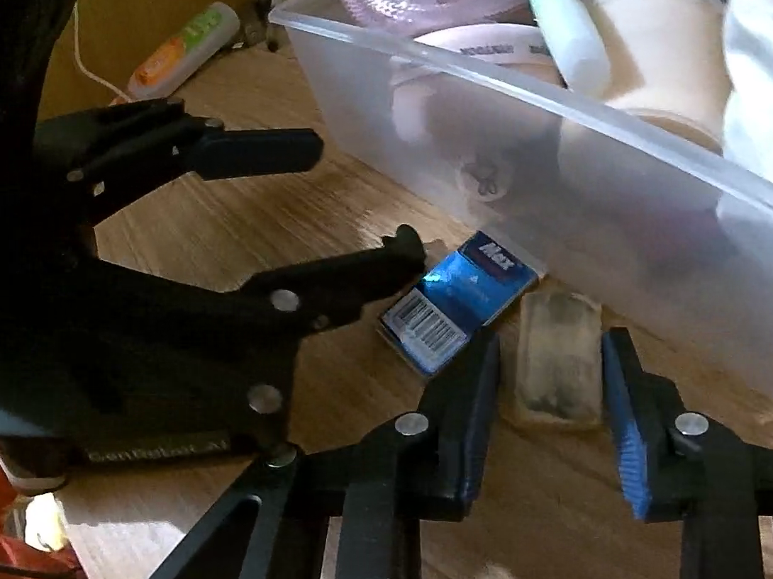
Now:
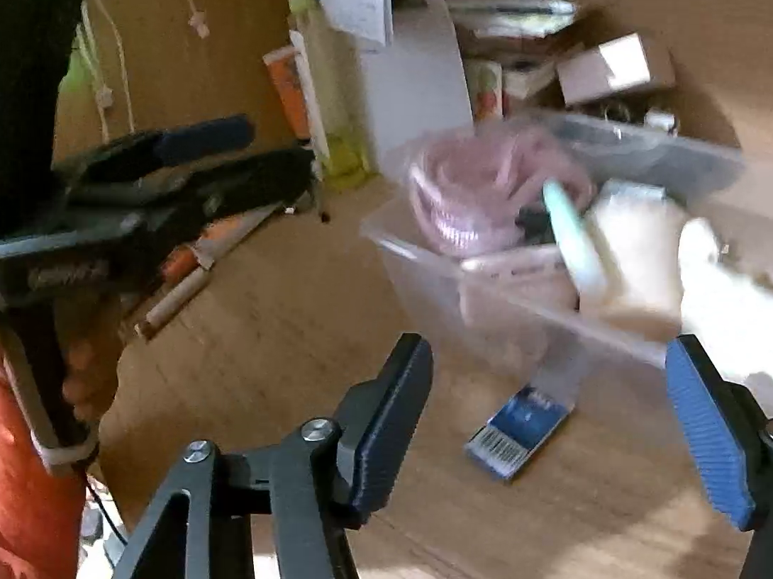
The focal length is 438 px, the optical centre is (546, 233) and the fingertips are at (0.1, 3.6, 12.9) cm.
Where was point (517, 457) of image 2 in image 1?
[450, 342]
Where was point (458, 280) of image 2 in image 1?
[390, 60]
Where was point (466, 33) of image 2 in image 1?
out of view
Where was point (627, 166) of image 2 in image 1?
out of view
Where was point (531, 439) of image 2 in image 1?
[476, 313]
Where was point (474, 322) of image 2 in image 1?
[411, 131]
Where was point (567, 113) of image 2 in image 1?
out of view
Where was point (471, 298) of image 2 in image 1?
[407, 88]
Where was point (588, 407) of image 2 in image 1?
[567, 271]
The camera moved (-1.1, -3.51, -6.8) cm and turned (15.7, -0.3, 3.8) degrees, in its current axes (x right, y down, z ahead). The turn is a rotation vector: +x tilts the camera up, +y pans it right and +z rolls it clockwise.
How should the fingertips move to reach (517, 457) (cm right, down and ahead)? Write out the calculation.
Match in image 1: (450, 342)
Lens distortion: large, but it mostly cancels out here
Without the rotation = (450, 342) rotated by (-15.7, 0.3, -3.8) degrees = (454, 489)
Shift in x = 454 - 517 = -63 px
Pixels from centre = 454 - 546 = -92 px
Depth = (focal length · move right - pixels from centre · move ahead) / shift = (438 · (-1.1) - (-92) · (-6.8)) / (-63) = (-481.8 - 625.6) / (-63) = -1107.4 / (-63) = 17.6 cm
Right of the camera ≈ -1.3 cm
Down from the camera ≈ 9.9 cm
Offset = (right, down, depth) - fingertips = (-1.3, 9.9, 17.6) - (0.1, 3.6, 12.9) = (-1.4, 6.3, 4.7) cm
If I closed now, would that point be between the fingertips? no
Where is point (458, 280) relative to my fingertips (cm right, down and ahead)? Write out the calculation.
Match in image 1: (390, 60)
Lens distortion: too large to triangulate
Depth by eye ≈ 18.2 cm
Right of the camera = (x - centre x) · depth / focal length = (458 - 546) · 18.2 / 438 = -3.7 cm
Down from the camera = (y - centre y) · depth / focal length = (280 - 233) · 18.2 / 438 = 2.0 cm
Offset = (right, down, depth) - fingertips = (-3.7, 2.0, 18.2) - (0.1, 3.6, 12.9) = (-3.8, -1.6, 5.3) cm
If I closed now, would that point be between the fingertips? no
